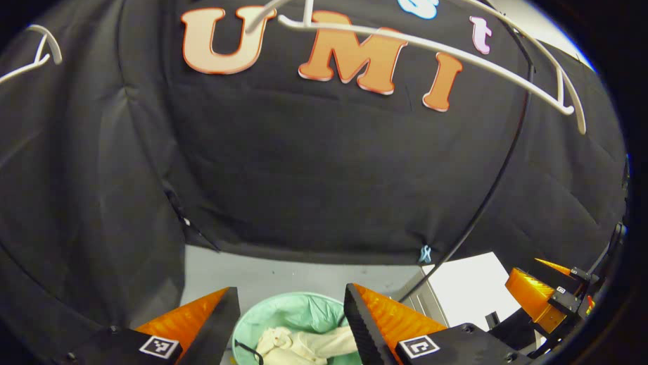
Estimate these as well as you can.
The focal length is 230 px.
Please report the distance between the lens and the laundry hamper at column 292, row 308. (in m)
Maybe 0.626 metres.
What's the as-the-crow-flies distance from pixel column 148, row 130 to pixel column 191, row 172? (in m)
Straight line: 0.314 metres.
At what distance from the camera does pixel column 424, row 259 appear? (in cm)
It's roughly 153.5 centimetres from the lens.
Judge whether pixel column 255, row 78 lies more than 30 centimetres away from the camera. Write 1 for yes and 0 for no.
1
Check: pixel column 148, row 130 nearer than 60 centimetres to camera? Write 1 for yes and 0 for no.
0
